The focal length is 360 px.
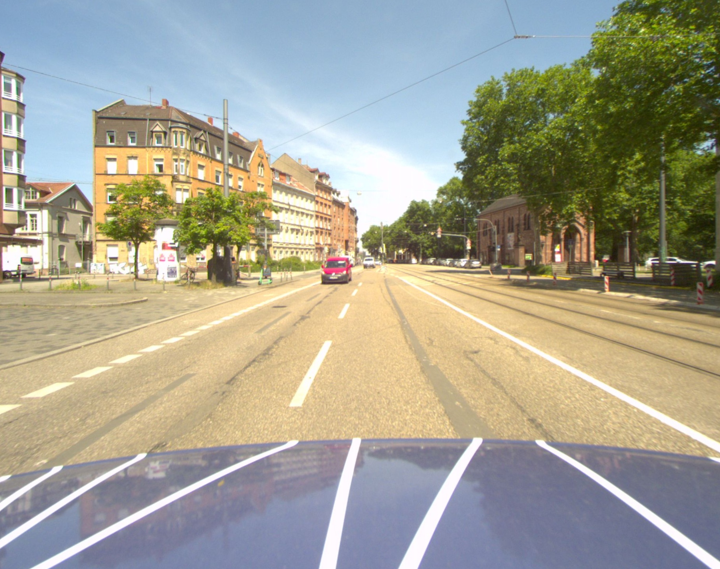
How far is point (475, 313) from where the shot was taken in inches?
417

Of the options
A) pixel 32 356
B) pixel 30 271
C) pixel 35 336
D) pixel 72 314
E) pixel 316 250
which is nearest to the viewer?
pixel 32 356

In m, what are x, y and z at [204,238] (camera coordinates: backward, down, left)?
(-19.42, -2.57, 8.54)

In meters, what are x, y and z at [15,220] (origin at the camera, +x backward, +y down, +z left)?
(-25.68, -4.71, 25.19)

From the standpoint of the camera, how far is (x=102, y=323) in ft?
33.8

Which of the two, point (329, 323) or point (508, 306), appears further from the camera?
point (508, 306)

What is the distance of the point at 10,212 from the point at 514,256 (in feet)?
193

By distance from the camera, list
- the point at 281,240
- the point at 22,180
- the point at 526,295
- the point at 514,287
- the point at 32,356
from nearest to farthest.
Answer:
the point at 32,356 < the point at 526,295 < the point at 514,287 < the point at 22,180 < the point at 281,240

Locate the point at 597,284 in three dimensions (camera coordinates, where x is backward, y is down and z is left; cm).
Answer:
(-2229, -3, -1473)

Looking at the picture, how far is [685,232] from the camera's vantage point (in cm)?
5961

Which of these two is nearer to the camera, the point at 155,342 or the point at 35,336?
the point at 155,342

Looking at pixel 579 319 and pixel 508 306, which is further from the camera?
pixel 508 306

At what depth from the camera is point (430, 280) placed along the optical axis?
25260 millimetres

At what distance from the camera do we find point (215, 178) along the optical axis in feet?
152

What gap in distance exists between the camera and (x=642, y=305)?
1222cm

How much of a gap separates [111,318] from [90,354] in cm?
479

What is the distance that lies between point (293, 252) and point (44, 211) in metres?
35.3

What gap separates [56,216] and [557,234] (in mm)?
64045

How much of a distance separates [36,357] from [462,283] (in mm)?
19847

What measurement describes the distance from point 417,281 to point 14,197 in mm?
29767

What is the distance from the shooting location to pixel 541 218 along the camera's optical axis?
4127 centimetres

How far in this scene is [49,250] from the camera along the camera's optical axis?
40.6 metres

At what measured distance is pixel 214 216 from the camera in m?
20.4
